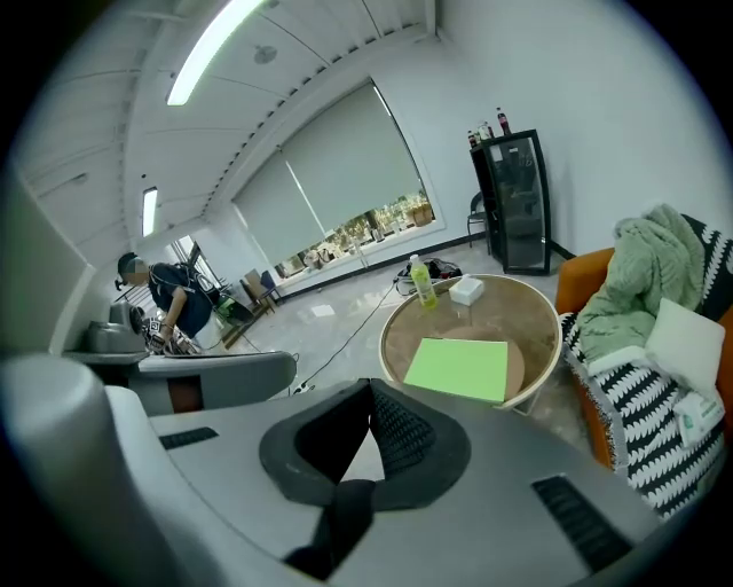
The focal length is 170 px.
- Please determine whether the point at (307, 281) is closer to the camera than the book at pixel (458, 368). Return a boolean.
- false
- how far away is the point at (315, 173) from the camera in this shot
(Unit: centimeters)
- 232.0 centimeters
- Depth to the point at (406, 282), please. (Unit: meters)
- 1.877 meters
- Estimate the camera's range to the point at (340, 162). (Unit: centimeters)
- 214.4 centimeters
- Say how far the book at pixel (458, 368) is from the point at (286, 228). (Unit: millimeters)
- 3486 millimeters
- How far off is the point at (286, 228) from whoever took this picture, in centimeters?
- 298.9 centimeters
